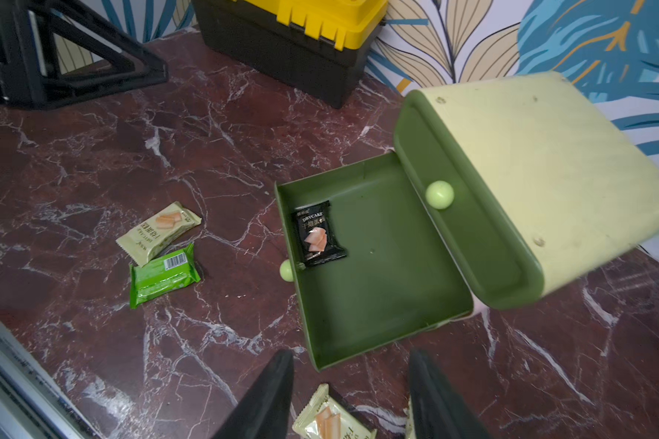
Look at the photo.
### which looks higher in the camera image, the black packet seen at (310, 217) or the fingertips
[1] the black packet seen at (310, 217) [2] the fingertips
[1]

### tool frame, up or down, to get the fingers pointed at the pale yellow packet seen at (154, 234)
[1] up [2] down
[2]

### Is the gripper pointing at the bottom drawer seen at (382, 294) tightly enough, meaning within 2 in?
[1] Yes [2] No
[2]

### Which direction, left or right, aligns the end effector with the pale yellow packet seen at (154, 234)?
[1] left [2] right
[1]

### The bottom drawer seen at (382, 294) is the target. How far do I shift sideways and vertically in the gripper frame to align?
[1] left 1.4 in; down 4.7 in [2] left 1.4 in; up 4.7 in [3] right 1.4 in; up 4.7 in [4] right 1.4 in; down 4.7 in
[4]

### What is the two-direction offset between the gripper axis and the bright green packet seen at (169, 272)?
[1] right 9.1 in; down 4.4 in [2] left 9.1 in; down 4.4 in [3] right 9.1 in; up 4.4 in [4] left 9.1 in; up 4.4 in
[2]

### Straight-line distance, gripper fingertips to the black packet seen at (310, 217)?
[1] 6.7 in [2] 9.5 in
[2]

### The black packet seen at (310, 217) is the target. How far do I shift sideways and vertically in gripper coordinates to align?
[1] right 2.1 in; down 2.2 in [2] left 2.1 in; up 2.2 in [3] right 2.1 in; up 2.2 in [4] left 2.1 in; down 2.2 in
[4]

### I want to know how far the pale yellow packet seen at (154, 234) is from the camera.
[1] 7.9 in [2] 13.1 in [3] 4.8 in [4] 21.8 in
[2]

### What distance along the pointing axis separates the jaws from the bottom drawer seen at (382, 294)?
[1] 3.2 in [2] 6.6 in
[2]

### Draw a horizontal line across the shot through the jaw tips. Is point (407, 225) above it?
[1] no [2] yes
[2]

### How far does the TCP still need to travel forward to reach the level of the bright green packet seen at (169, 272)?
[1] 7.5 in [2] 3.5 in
[1]

